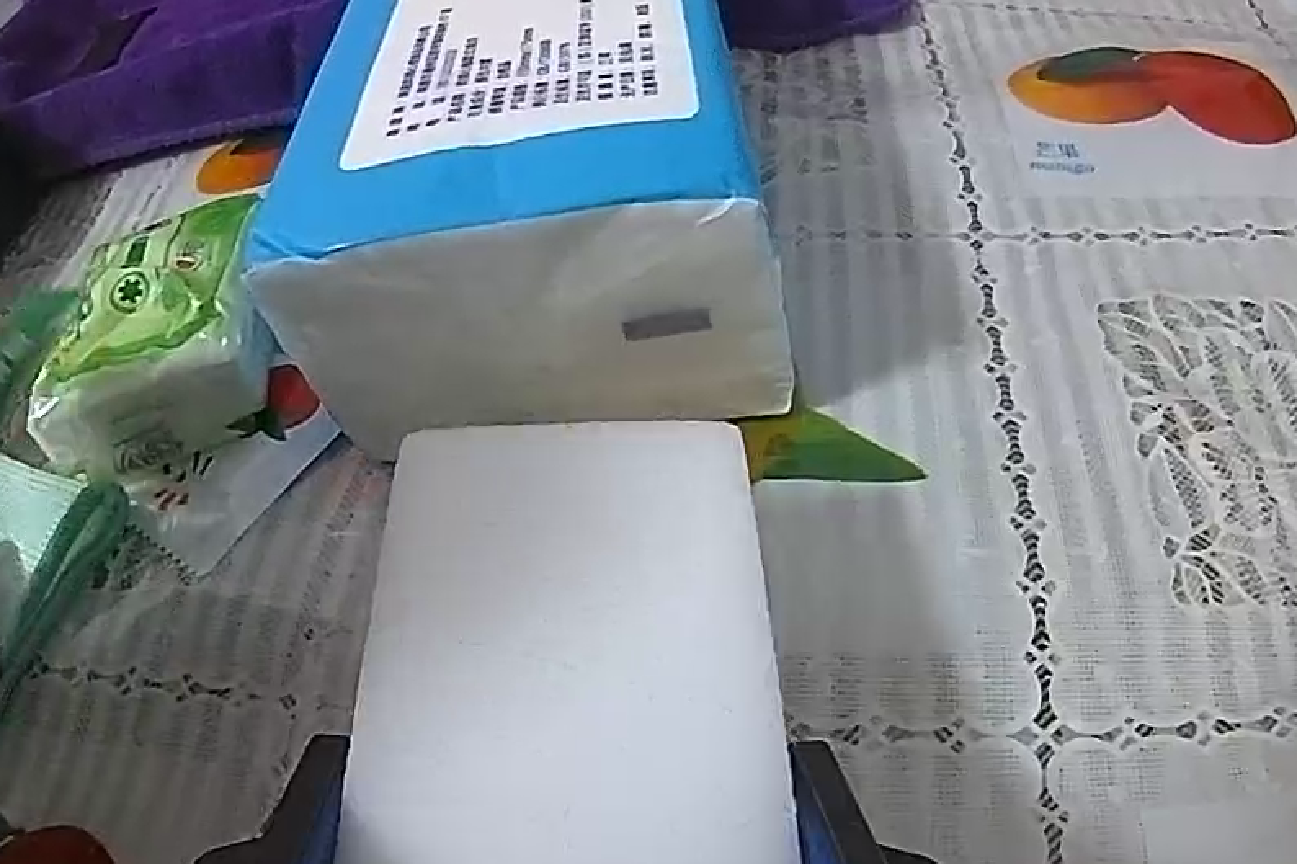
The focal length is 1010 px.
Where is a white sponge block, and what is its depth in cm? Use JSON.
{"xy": [570, 851], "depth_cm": 10.1}
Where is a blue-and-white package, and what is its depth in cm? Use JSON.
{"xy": [508, 218], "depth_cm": 15.3}
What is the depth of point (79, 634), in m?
0.193
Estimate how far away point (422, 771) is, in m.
0.108
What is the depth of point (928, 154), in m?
0.228
